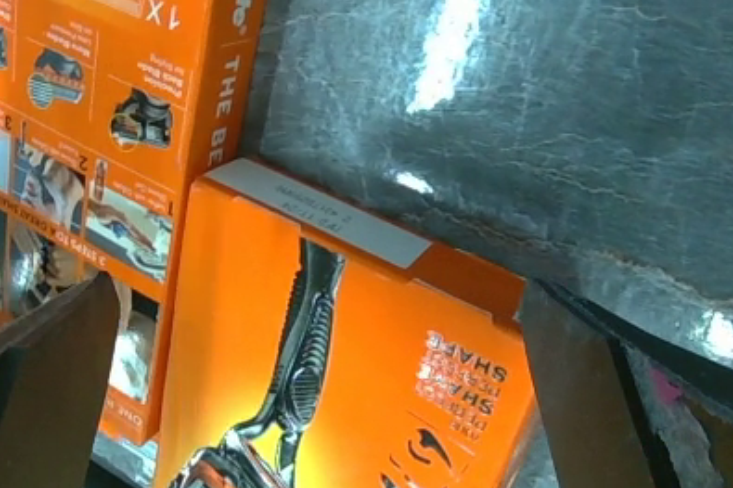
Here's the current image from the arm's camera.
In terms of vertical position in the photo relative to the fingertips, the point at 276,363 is further down.
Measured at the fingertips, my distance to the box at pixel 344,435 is 59 mm.
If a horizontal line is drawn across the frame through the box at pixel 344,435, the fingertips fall above it.
